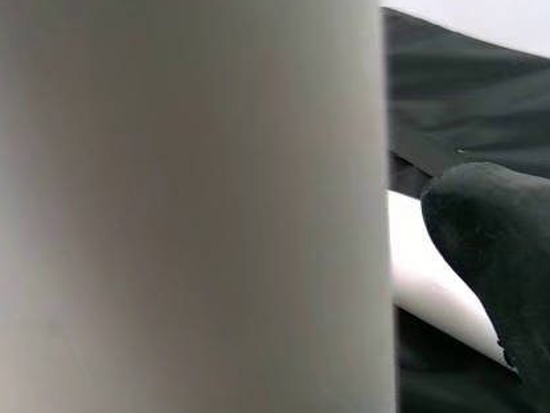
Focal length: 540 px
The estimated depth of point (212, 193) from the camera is 51mm.
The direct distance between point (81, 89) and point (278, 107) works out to 19mm.
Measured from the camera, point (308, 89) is 56mm away.
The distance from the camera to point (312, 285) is 62mm.
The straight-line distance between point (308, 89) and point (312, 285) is 22mm.
